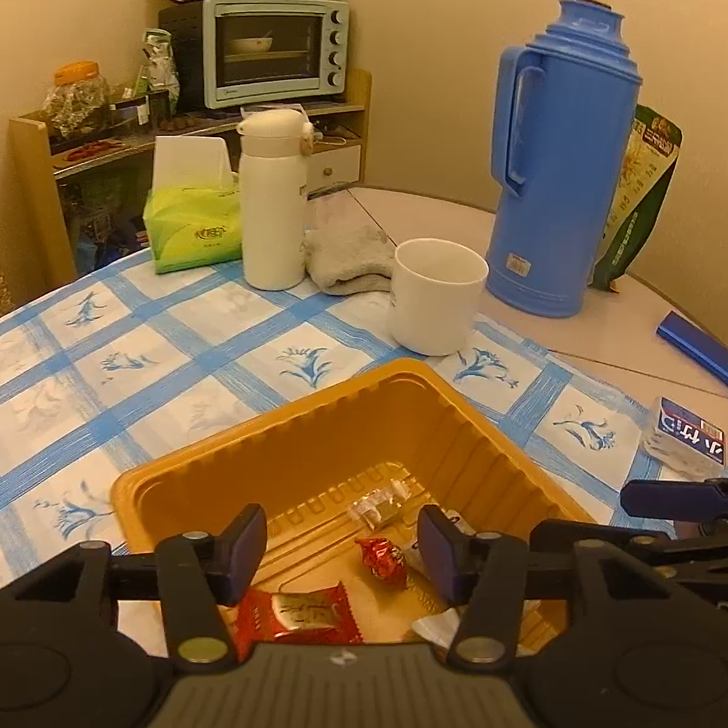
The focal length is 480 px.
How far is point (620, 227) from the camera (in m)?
0.487
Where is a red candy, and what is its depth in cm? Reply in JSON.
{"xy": [380, 554], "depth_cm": 26.7}
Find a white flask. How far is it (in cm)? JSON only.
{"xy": [271, 170], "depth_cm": 40.5}
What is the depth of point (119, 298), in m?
0.477
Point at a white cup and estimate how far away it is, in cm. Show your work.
Location: (434, 322)
Edges: (392, 285), (477, 308)
Apparent size = √((477 - 392)² + (308 - 285)²) = 88 px
Physical size ≈ 7.7 cm
Distance = focal length · physical size / apparent size = 480 · 7.7 / 88 = 42.0 cm
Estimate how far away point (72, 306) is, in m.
0.465
